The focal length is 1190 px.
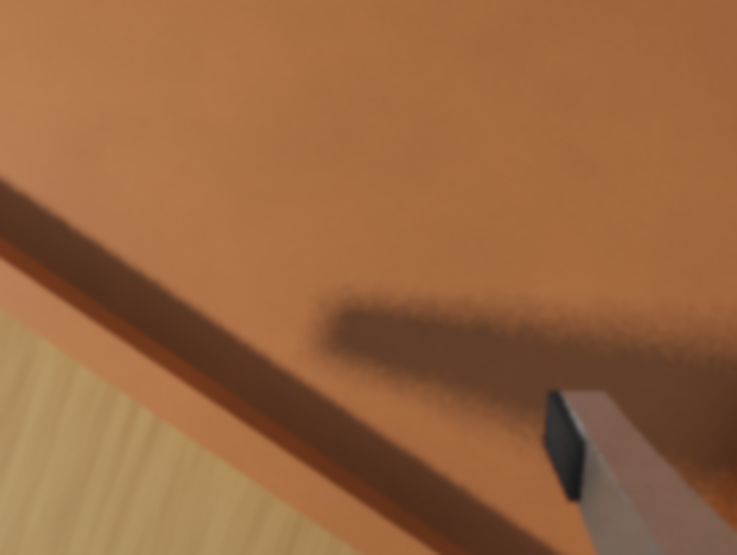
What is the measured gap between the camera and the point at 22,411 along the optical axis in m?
0.233

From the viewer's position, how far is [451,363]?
23.1 centimetres

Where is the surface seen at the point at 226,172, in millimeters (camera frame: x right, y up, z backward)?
(-28, 20, -227)

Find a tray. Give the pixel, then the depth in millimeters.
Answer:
(440, 54), 227 millimeters

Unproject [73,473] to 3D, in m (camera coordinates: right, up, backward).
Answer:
(-0.058, -0.038, -0.234)

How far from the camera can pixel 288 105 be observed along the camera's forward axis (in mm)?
227

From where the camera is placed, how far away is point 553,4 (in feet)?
0.743

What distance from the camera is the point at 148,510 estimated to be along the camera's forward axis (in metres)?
0.235

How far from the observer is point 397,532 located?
0.216 metres

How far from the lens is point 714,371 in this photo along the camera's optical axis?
0.232 meters

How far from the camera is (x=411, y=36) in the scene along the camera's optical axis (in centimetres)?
22.6
